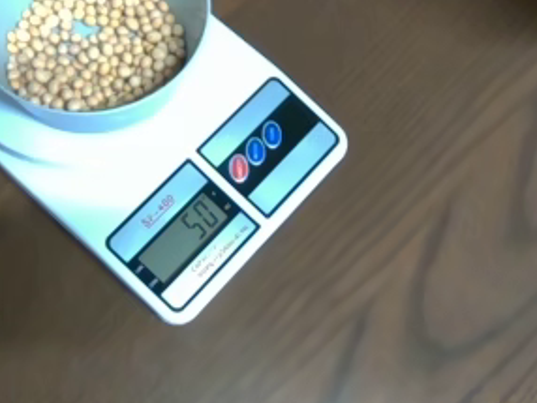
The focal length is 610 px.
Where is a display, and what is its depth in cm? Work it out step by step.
Pixel: (190, 231)
Edges: (151, 270), (216, 205)
Size in pixels = √((216 − 151)² + (270 − 205)²) = 92 px
True size ≈ 5.1 cm
Distance from the camera = focal length × true size ÷ size in pixels = 610 × 5.1 ÷ 92 = 33.8 cm
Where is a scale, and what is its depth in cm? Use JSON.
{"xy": [173, 190], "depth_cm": 33.8}
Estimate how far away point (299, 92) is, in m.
0.361
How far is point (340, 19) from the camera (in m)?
0.400
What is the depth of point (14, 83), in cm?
31.7
